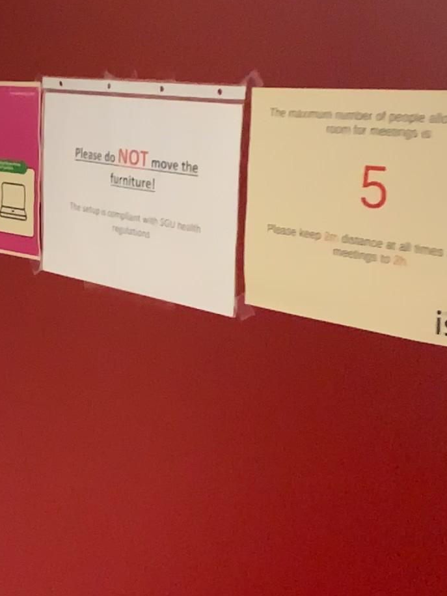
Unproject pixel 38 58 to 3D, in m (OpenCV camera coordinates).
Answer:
(-0.21, -0.27, 1.17)

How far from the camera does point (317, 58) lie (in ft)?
3.03

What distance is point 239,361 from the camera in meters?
1.03

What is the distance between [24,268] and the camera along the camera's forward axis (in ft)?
4.06

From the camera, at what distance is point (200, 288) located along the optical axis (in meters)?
1.05

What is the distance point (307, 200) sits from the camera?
949mm

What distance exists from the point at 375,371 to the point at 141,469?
337mm

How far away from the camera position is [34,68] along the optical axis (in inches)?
46.3

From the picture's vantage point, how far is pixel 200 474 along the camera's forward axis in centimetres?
109

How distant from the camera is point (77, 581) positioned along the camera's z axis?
4.11ft

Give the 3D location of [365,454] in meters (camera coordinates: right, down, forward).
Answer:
(0.13, 0.14, 0.95)

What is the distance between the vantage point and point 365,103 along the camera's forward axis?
0.90 meters

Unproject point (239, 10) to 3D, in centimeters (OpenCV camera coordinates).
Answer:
(2, -27, 98)
